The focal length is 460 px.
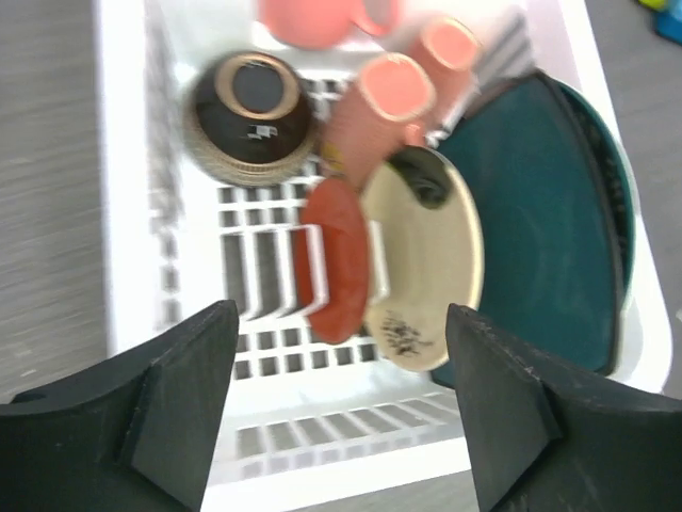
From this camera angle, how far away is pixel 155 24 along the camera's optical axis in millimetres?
299

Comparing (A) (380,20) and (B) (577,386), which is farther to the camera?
(A) (380,20)

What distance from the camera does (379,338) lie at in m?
0.351

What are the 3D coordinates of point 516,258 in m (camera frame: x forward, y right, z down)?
(0.281, 0.108, 0.002)

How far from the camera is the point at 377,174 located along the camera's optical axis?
1.138ft

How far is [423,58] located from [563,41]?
9.9 cm

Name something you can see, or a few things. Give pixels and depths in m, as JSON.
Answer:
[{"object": "standing teal plate", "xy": [536, 224], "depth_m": 0.265}]

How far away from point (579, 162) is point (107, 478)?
0.241 meters

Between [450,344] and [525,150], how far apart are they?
16.9cm

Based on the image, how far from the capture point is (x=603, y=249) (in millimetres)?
221

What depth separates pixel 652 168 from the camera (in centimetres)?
49.7

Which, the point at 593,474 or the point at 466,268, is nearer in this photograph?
the point at 593,474

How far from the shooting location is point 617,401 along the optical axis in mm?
69

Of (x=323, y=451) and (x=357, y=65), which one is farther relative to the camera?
(x=357, y=65)

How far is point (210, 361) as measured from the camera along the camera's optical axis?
122 millimetres

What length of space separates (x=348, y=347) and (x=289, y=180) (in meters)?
0.147

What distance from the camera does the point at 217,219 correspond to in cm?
37.1

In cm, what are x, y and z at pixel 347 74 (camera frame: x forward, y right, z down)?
(42.3, 0.7, -16.7)
